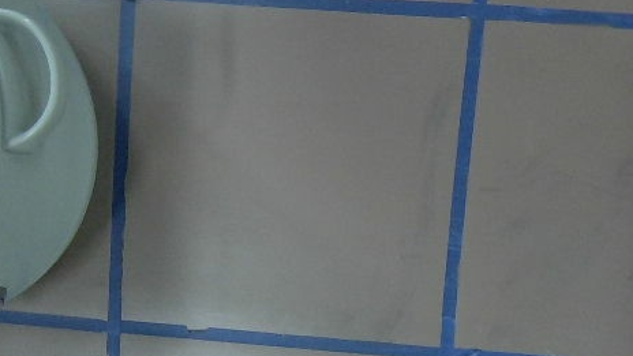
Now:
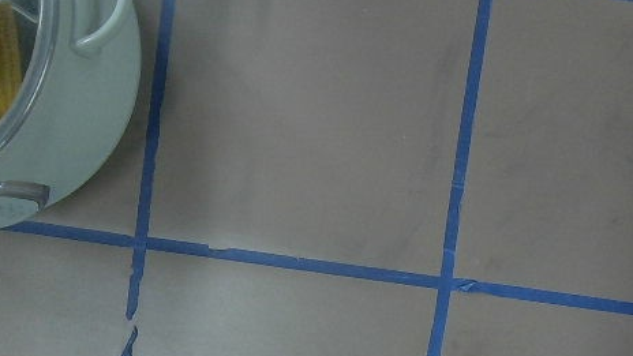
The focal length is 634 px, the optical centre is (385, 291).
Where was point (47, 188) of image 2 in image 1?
[1, 289]
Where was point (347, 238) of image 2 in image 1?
[336, 310]
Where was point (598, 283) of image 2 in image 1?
[616, 346]
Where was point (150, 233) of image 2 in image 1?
[124, 316]
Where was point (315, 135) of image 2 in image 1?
[294, 201]
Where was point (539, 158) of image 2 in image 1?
[544, 213]
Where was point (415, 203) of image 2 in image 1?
[408, 269]
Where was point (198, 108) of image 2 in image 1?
[165, 178]
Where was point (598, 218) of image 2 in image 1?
[613, 276]
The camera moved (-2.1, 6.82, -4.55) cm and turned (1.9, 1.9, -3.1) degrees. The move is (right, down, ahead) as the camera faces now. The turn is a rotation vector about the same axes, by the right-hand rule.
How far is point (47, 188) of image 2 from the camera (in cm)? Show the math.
In image 1: (1, 289)
Lens distortion: small
Corrected for the turn = (1, 289) rotated by (-1.9, -1.9, 3.1) degrees = (-28, 288)
Disparity in y = 288 - 188 = 100 px
Pixels from centre = 288 - 291 = -3 px
Depth = (focal length * move down - pixels from centre * move ahead) / disparity = (634 * 6.82 - (-3) * (-4.55)) / 100 = (4323.88 - 13.65) / 100 = 4310.23 / 100 = 43.1 cm
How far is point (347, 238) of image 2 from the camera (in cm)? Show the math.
In image 1: (336, 310)
Lens distortion: small
Corrected for the turn = (336, 310) rotated by (-1.9, -1.9, 3.1) degrees = (313, 328)
Disparity in y = 328 - 238 = 90 px
Pixels from centre = 328 - 291 = 37 px
Depth = (focal length * move down - pixels from centre * move ahead) / disparity = (634 * 6.82 - 37 * (-4.55)) / 90 = (4323.88 - (-168.35)) / 90 = 4492.23 / 90 = 49.9 cm
